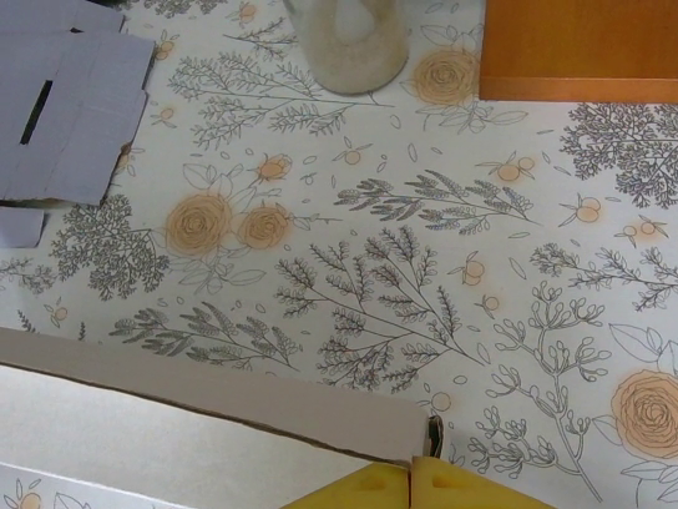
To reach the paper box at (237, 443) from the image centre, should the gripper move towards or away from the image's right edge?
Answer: Away from
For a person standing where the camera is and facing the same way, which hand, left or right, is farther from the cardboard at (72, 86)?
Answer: Right
